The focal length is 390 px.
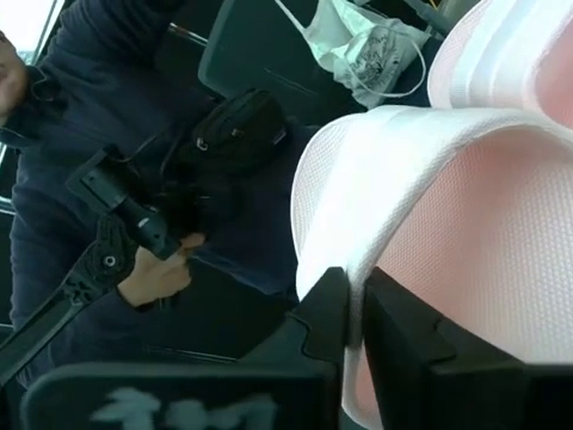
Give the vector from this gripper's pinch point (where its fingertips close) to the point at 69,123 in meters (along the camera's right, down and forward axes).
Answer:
(-0.380, -0.173, 0.563)

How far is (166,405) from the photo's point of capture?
3.7cm

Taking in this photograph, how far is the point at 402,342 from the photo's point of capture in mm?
66

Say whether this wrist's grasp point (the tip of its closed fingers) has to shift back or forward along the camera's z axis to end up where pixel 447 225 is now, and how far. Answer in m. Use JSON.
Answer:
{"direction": "forward", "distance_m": 0.041}

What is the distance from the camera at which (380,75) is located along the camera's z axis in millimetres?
1196

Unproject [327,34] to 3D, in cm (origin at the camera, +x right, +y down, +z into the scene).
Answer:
(12.8, -55.4, 117.6)

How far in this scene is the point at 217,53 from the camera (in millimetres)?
1283

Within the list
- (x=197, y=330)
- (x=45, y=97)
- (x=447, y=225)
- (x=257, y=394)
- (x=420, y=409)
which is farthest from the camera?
(x=197, y=330)

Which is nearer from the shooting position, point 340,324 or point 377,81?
point 340,324

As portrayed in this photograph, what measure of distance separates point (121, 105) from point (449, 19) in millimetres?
978

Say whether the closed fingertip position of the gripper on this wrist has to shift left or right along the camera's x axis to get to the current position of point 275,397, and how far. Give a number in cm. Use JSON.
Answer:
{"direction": "left", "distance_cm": 2.0}

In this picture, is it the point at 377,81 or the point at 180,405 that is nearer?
the point at 180,405

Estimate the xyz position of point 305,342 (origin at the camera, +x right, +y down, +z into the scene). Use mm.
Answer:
(3, 21, 64)

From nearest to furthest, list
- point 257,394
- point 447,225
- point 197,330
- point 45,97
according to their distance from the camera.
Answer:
point 257,394, point 447,225, point 45,97, point 197,330

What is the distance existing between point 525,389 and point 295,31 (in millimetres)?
1372

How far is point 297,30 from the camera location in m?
1.260

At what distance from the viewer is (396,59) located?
116.8 centimetres

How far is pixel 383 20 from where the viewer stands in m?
1.119

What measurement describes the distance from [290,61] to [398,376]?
4.451ft

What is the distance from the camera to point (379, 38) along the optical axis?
112.2 cm

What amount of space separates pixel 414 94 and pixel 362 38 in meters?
0.225

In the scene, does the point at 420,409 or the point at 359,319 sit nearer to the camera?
the point at 420,409

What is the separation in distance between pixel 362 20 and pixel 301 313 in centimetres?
120.5

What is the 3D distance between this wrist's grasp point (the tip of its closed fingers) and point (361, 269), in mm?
11

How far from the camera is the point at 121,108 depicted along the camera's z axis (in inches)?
26.37

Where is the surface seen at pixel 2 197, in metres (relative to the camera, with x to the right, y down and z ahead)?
(-1.304, -0.080, 1.864)

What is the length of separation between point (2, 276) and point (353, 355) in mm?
2178
